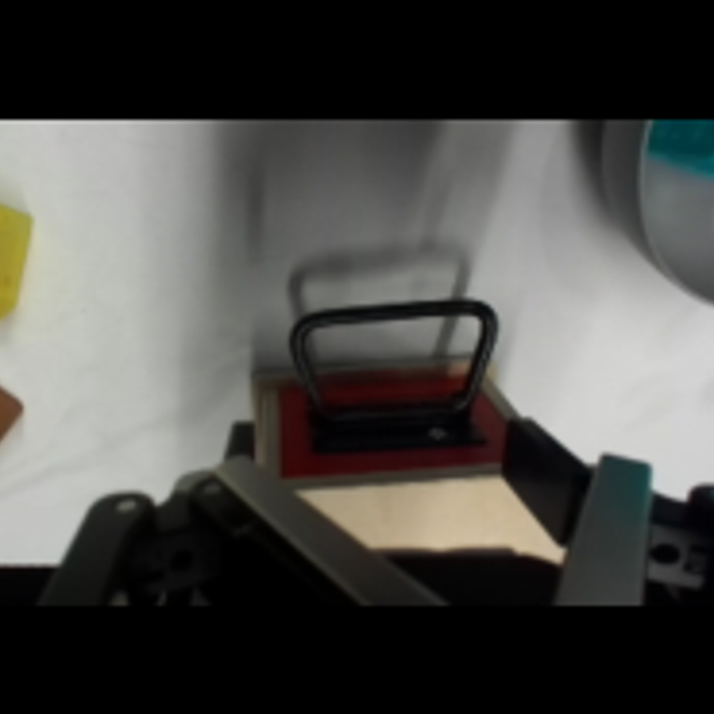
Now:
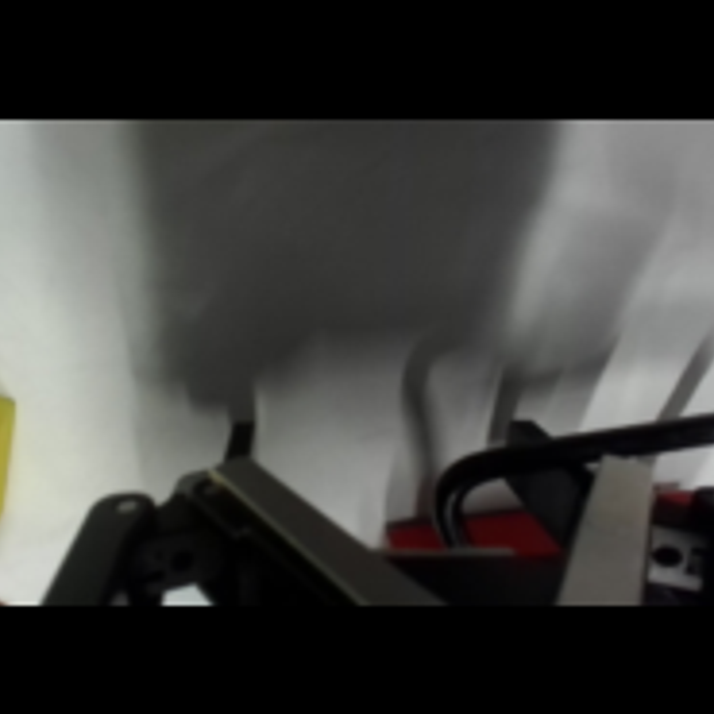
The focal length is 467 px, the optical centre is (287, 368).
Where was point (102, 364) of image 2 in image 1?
[88, 193]
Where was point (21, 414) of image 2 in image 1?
[35, 227]
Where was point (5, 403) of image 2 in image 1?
[26, 216]
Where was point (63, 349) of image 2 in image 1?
[65, 180]
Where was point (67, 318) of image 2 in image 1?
[69, 159]
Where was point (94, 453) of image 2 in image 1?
[79, 261]
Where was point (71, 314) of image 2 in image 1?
[72, 156]
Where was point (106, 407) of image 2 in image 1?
[89, 225]
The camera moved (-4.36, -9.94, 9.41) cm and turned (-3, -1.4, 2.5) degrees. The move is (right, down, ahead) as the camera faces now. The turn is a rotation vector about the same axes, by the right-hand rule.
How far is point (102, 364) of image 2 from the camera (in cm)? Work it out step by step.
In image 1: (88, 193)
Lens distortion: small
With the camera's turn undone = (88, 193) rotated by (3, 1.4, -2.5) degrees = (89, 175)
Shift in y = 175 - 364 = -189 px
Pixels from centre = 175 - 368 = -193 px
Depth = (focal length × move down - pixels from centre × move ahead) / shift = (467 × (-9.94) - (-193) × 9.41) / (-189) = (-4641.98 - (-1816.13)) / (-189) = -2825.85 / (-189) = 15.0 cm
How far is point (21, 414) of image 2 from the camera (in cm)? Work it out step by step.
In image 1: (35, 227)
Lens distortion: small
With the camera's turn undone = (35, 227) rotated by (3, 1.4, -2.5) degrees = (39, 213)
Shift in y = 213 - 414 = -201 px
Pixels from centre = 213 - 368 = -155 px
Depth = (focal length × move down - pixels from centre × move ahead) / shift = (467 × (-9.94) - (-155) × 9.41) / (-201) = (-4641.98 - (-1458.55)) / (-201) = -3183.43 / (-201) = 15.8 cm
